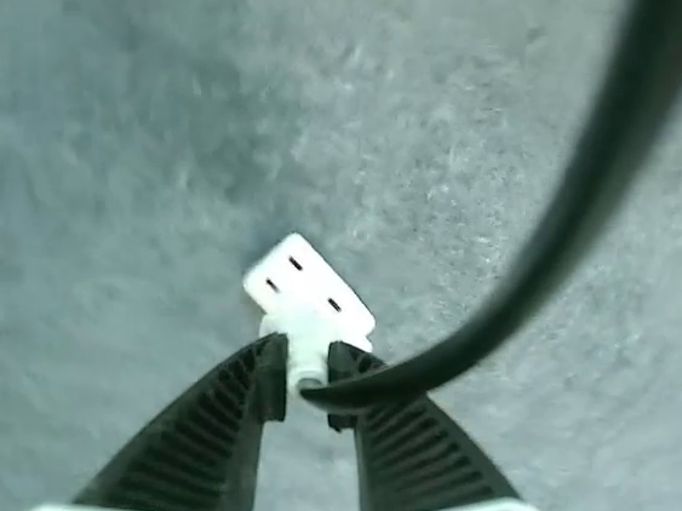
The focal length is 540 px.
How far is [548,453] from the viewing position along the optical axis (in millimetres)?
237

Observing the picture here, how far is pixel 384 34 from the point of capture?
0.749 ft

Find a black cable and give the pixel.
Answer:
[599,196]

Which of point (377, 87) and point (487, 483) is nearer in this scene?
point (487, 483)

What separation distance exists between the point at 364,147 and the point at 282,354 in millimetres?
129

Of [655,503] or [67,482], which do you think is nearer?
[67,482]

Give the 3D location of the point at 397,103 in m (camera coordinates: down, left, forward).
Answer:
(-0.064, -0.024, 0.229)

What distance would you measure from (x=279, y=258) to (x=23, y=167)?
0.11 meters

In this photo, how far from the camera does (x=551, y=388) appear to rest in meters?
0.24

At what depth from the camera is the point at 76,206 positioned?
21.7 cm

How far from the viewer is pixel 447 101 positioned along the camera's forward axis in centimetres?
23.1

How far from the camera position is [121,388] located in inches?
8.62

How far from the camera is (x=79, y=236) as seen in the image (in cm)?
21.7

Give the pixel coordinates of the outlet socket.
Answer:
(308, 292)

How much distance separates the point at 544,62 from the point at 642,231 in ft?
0.28

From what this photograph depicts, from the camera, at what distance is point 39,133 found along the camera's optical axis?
21.6 cm

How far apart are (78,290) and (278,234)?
81 millimetres

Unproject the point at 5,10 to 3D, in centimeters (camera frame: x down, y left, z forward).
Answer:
(-9.6, 13.2, 21.4)

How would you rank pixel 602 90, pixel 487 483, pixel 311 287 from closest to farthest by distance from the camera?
pixel 487 483 < pixel 311 287 < pixel 602 90
